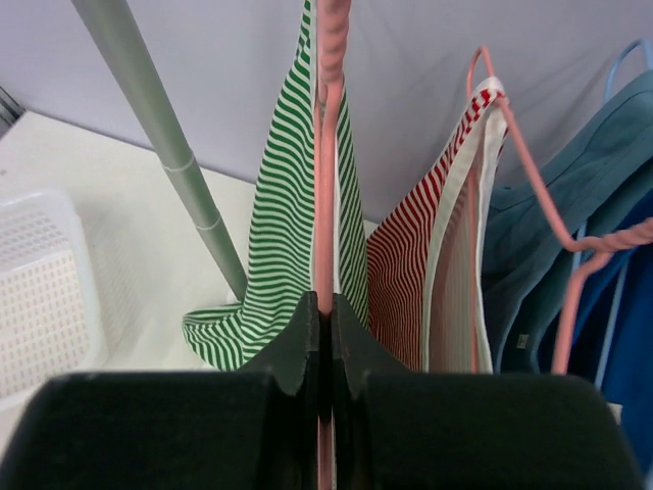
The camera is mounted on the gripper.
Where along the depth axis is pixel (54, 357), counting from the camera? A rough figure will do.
Maybe 52 cm.
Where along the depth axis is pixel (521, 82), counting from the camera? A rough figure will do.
Maybe 33 cm.
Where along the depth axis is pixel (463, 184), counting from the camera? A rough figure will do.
Maybe 28 cm.
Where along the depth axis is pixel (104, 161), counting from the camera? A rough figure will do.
Maybe 66 cm.
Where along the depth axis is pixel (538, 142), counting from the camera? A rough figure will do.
Maybe 38 cm.
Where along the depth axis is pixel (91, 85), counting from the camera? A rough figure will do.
Maybe 57 cm.
